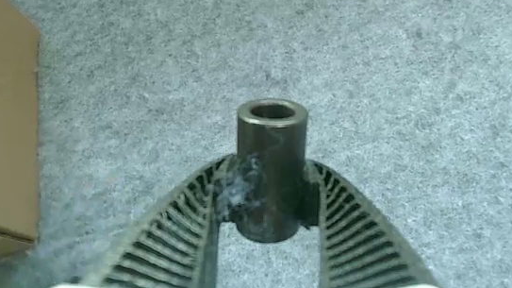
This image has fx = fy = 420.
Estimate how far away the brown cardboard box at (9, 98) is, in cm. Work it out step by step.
Actual span ≈ 15.1 cm
Edges: (9, 3), (9, 253)
Span in pixels = 253 − 3 = 250 px
Distance = focal length × actual span ÷ span in pixels = 420 × 15.1 ÷ 250 = 25.4 cm
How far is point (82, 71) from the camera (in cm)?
27.6
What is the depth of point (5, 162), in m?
0.216
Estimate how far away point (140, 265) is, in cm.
8.3
